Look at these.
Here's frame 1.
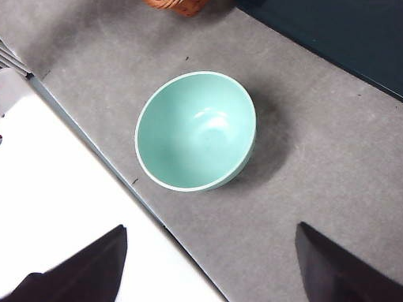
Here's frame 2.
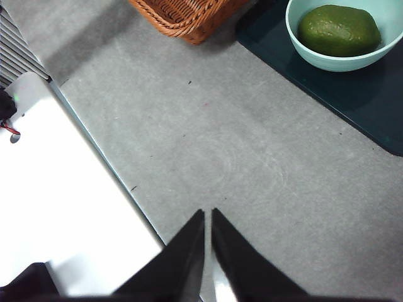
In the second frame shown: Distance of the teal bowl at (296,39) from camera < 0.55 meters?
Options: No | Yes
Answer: Yes
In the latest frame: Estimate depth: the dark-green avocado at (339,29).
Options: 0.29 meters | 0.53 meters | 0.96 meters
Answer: 0.29 meters
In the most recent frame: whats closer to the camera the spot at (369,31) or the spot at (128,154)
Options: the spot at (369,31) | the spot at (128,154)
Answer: the spot at (369,31)
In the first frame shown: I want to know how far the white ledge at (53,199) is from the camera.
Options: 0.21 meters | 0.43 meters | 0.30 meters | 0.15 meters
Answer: 0.43 meters
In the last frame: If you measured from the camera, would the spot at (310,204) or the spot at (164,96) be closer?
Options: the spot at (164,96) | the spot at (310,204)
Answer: the spot at (310,204)
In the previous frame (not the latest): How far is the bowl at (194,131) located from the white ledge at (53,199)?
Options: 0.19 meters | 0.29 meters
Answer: 0.19 meters
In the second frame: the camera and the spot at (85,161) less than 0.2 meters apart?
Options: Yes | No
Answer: No
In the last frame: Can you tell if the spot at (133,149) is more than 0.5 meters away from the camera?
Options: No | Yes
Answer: No
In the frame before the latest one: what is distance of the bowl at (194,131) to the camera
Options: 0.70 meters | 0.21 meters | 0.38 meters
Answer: 0.38 meters
